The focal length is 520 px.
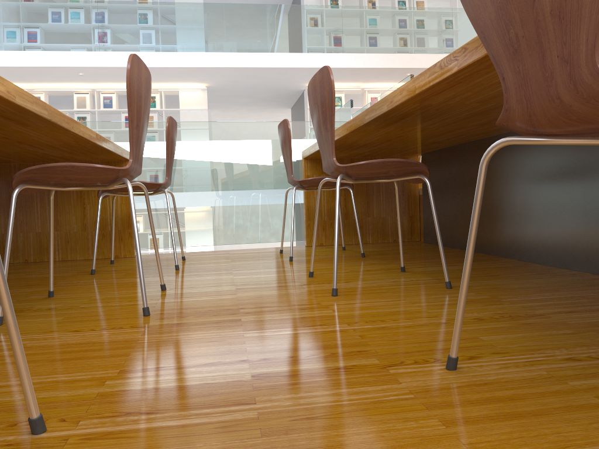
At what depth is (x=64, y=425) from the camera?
2.23 ft

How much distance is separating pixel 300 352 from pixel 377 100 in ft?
11.6

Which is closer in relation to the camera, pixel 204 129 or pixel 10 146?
pixel 10 146

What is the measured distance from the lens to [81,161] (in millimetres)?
2899

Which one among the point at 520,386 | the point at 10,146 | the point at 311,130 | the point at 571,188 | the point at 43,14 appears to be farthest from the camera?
the point at 43,14

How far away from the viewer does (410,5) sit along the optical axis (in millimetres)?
9455

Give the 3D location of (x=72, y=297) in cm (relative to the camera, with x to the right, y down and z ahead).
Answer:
(-74, 24, 169)

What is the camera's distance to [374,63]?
8.06 metres

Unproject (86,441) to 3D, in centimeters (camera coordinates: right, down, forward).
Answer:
(-26, 26, 63)

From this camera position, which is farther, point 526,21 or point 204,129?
point 204,129

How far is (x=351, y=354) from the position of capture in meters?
0.95

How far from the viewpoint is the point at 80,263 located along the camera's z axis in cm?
276

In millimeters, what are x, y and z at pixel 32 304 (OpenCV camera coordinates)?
(-811, 244, 1575)

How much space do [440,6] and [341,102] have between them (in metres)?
3.77

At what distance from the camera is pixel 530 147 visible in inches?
82.8

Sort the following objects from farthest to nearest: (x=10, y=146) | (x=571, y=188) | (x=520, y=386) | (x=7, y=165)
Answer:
(x=7, y=165)
(x=10, y=146)
(x=571, y=188)
(x=520, y=386)

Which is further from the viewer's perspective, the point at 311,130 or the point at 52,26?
the point at 52,26

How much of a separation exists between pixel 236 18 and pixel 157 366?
25.3 ft

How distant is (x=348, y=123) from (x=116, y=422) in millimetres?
1634

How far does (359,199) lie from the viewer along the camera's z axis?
3333 mm

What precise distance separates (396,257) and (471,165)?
2.01 feet

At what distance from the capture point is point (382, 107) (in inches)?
65.6

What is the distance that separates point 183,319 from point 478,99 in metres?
1.02
